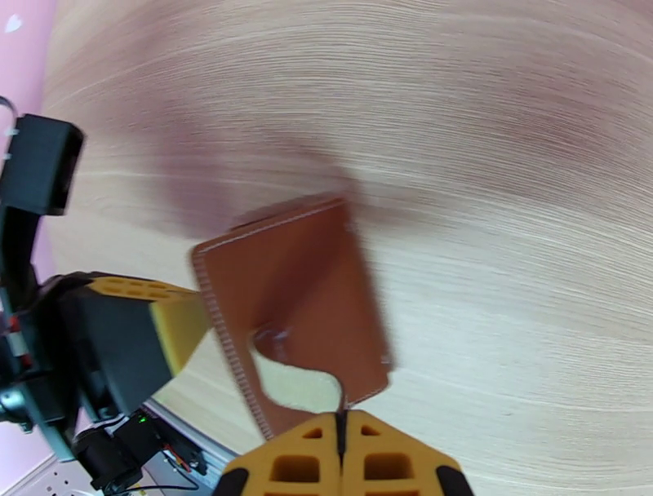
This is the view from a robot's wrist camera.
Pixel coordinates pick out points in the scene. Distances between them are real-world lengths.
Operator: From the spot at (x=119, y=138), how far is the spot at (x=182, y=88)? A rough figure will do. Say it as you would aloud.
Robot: nine centimetres
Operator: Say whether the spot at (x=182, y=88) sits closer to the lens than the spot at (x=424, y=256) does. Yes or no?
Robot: no
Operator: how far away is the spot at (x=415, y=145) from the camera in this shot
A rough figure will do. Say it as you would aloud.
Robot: fifteen centimetres
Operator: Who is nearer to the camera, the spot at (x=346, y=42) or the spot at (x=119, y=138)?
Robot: the spot at (x=346, y=42)
